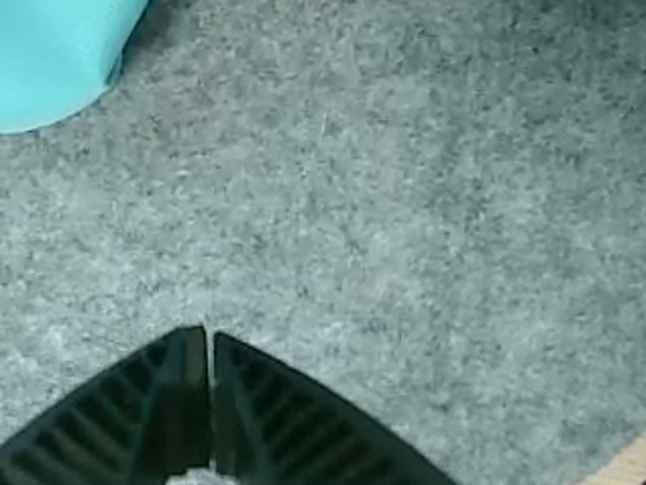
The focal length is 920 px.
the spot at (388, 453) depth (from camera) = 108 mm
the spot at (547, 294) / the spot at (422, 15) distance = 68 mm
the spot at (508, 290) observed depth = 216 mm
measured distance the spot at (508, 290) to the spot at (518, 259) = 8 mm
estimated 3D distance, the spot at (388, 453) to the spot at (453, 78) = 117 mm
